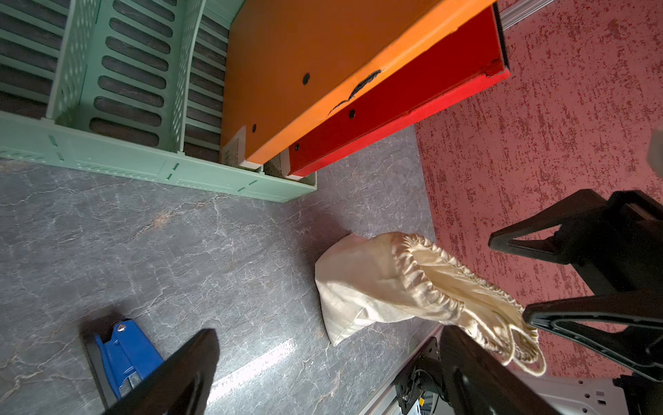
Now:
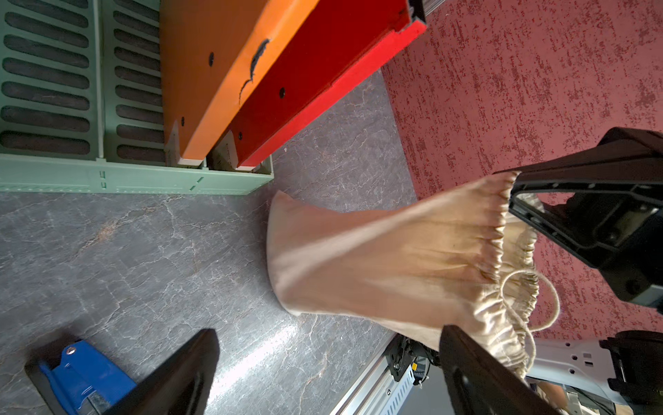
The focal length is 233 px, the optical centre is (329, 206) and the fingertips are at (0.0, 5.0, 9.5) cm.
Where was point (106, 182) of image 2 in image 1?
[172, 174]
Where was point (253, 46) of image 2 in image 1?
[364, 74]
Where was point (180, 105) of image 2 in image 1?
[251, 114]
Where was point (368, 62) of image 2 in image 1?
[451, 98]
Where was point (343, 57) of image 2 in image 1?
[426, 91]
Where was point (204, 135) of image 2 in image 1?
[276, 142]
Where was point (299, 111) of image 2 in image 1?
[368, 132]
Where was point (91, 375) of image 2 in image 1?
[134, 355]
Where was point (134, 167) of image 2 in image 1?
[205, 163]
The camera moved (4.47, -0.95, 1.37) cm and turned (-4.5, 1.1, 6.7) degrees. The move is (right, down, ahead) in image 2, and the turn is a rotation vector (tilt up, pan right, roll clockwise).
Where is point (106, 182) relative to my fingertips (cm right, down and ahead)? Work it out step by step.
Match in image 1: (172, 174)
Lens distortion: small
With the camera's turn undone = (172, 174) rotated by (4.5, -1.1, -6.7) degrees = (160, 174)
Disparity in x = 160 - 106 = 54 px
Pixels from centre = 160 - 329 = -169 px
Depth = (focal length * move right - pixels from centre * move ahead) / disparity = (233 * 4.47 - (-169) * 1.37) / 54 = (1041.51 - (-231.53)) / 54 = 1273.04 / 54 = 23.6 cm
Right of the camera ≈ -22.5 cm
Down from the camera ≈ -2.2 cm
Offset = (right, down, depth) - fingertips = (-22.5, -2.2, 23.6) - (0.0, 5.0, 9.5) = (-22.5, -7.2, 14.1) cm
Between the fingers? no
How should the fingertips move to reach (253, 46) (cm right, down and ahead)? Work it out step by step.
Match in image 1: (364, 74)
Lens distortion: small
With the camera's turn undone = (364, 74) rotated by (4.5, -1.1, -6.7) degrees = (344, 46)
Disparity in x = 344 - 253 = 91 px
Pixels from centre = 344 - 329 = 15 px
Depth = (focal length * move right - pixels from centre * move ahead) / disparity = (233 * 4.47 - 15 * 1.37) / 91 = (1041.51 - 20.55) / 91 = 1020.96 / 91 = 11.2 cm
Right of the camera ≈ -3.6 cm
Down from the camera ≈ -7.2 cm
Offset = (right, down, depth) - fingertips = (-3.6, -7.2, 11.2) - (0.0, 5.0, 9.5) = (-3.6, -12.2, 1.7) cm
Between the fingers? no
